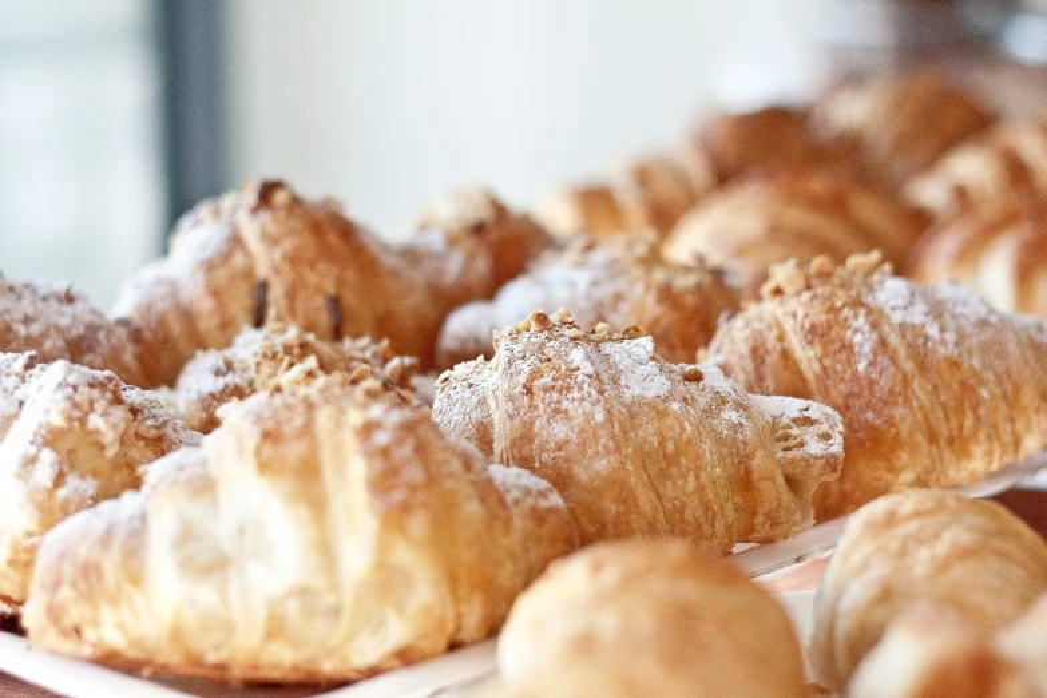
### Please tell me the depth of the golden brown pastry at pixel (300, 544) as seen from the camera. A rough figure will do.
18 in.

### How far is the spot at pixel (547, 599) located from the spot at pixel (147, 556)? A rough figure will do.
4 in.

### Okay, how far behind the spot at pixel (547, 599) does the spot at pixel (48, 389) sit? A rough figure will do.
4 in.

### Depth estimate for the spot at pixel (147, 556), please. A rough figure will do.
19 in.

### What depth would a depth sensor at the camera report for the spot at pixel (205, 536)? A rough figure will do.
19 in.

